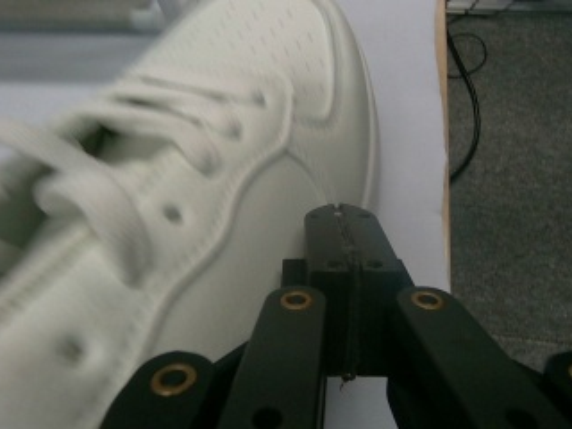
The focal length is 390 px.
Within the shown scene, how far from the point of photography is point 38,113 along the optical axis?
0.221 m

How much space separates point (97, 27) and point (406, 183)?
21.1 centimetres

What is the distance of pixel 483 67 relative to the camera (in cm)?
98.8

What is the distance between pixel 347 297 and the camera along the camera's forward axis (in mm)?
77

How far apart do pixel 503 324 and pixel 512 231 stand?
200mm

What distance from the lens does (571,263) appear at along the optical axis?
0.764 meters

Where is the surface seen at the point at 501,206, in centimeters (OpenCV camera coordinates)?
(47.3, -1.8, 83.0)

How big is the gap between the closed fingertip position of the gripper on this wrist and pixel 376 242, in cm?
2.5

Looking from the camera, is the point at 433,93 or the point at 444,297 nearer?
the point at 444,297

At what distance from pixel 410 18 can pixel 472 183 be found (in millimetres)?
738

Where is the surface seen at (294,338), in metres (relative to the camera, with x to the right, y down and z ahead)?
(0.001, 0.020, 0.062)

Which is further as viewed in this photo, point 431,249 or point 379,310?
point 431,249

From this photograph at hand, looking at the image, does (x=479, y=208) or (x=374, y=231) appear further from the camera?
(x=479, y=208)

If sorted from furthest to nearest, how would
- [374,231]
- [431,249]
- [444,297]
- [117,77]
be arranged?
[117,77], [431,249], [374,231], [444,297]

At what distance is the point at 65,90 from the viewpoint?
226mm

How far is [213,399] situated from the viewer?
5.5 centimetres

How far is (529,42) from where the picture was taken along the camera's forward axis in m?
1.001

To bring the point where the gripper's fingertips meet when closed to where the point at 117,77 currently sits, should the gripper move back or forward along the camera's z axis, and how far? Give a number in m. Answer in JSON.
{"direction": "forward", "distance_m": 0.113}

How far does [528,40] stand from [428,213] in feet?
3.690

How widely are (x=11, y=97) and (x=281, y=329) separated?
244mm

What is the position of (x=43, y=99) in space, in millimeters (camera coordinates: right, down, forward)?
(-137, -66, 226)

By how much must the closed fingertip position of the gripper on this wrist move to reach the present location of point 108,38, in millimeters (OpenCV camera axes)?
(-122, -114, 128)

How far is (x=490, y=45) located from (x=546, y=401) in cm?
119.6

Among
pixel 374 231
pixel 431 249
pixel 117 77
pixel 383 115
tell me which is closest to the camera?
pixel 374 231

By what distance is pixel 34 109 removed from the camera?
223 mm

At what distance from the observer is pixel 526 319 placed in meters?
0.736

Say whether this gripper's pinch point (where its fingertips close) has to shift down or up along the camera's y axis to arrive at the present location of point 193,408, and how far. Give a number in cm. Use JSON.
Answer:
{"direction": "down", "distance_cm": 1.9}
